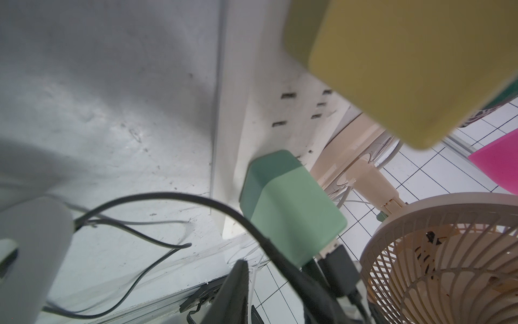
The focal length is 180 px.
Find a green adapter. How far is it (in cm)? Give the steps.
Position in the image: (285, 203)
Edges: (250, 164), (323, 247)
Apparent size = √((323 - 250)² + (247 - 164)²) = 111 px
Actual size ≈ 5.5 cm
Depth = focal length × actual size / apparent size = 180 × 5.5 / 111 = 8.9 cm
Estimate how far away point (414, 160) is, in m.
0.599
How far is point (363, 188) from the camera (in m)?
0.276
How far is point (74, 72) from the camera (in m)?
0.051
